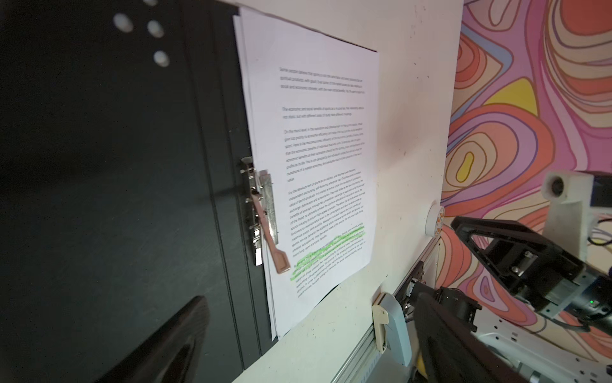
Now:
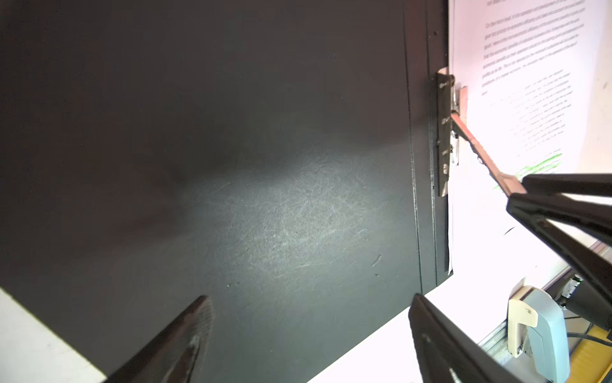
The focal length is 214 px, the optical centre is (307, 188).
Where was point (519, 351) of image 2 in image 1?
[384, 347]
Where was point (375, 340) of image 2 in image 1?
[262, 366]
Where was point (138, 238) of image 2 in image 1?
out of view
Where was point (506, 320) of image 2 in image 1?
[372, 323]
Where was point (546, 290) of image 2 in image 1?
[396, 293]
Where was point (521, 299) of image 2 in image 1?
[378, 303]
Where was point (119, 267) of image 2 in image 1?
out of view
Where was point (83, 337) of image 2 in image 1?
out of view
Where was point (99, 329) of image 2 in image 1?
out of view
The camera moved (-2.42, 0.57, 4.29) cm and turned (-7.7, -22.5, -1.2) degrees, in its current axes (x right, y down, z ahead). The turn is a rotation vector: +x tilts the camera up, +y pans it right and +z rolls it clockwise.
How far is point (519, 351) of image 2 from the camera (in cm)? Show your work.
In image 1: (384, 347)
Lens distortion: small, but non-square pixels can throw off triangulation
Depth by eye ≈ 37.4 cm
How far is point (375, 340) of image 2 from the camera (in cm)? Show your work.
In image 1: (262, 366)
Lens distortion: small, but non-square pixels can throw off triangulation
Depth by eye ≈ 22.0 cm
